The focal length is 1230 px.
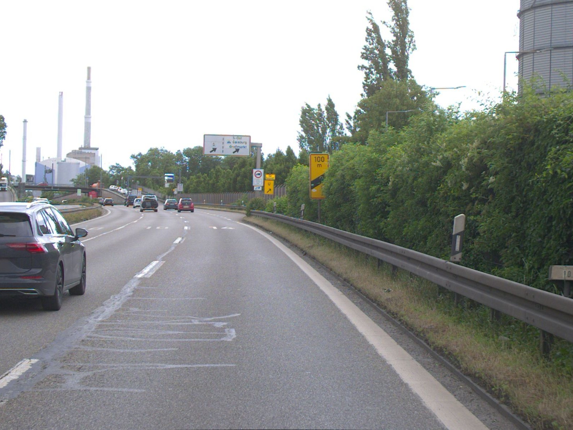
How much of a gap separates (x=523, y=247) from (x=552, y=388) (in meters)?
5.48

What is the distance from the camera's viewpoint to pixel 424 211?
21.0 meters

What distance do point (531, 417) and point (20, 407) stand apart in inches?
144

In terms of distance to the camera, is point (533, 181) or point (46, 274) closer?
point (533, 181)

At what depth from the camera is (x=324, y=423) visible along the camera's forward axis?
8448 mm

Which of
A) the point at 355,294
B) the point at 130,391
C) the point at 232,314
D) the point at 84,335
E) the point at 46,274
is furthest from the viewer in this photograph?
the point at 355,294

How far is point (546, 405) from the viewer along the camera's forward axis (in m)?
8.28

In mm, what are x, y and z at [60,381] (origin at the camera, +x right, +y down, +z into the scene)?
(-1873, 1373, 10148)

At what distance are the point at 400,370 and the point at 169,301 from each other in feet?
26.1

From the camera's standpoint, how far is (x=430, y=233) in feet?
66.1

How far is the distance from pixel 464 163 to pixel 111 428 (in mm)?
10032

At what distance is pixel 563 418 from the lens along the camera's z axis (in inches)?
303

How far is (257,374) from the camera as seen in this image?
10.7m

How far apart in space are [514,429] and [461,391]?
1.66 metres

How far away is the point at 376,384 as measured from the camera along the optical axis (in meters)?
10.2

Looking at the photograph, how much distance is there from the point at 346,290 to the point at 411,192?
4708mm

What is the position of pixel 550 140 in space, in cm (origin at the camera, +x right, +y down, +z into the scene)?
(284, -79, 1322)

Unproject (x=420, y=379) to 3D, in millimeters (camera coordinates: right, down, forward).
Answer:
(1146, 1394, 10496)

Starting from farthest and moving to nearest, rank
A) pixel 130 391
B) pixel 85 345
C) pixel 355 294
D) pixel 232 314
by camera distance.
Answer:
pixel 355 294 > pixel 232 314 > pixel 85 345 > pixel 130 391

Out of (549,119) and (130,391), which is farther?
(549,119)

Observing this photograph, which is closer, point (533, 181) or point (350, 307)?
point (533, 181)

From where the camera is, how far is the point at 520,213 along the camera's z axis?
14654mm

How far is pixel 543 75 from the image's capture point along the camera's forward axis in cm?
1623
